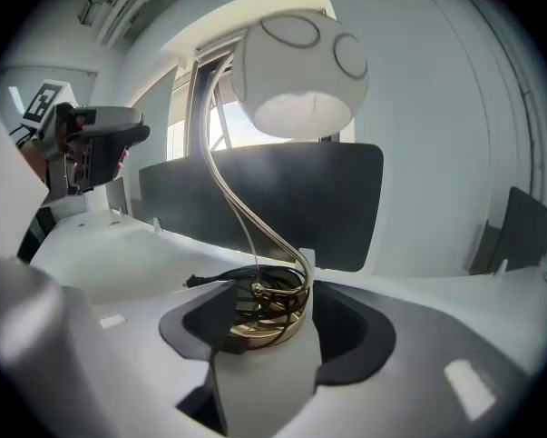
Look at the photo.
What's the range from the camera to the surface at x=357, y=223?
21.4 centimeters.
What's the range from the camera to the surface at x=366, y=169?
18.5 centimeters.
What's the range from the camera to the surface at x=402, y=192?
23.1 centimeters.
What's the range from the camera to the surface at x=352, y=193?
20.3 centimeters.
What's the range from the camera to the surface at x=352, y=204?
20.8 centimeters.
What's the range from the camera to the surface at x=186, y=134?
61.7 centimeters.
